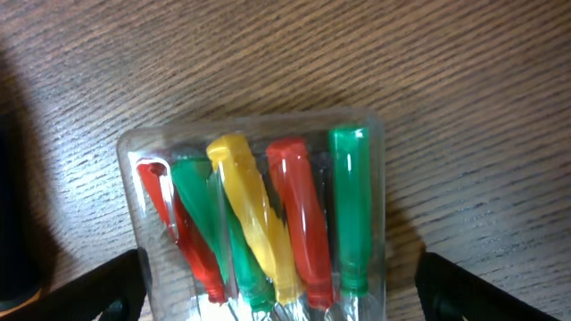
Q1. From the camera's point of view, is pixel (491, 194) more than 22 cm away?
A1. No.

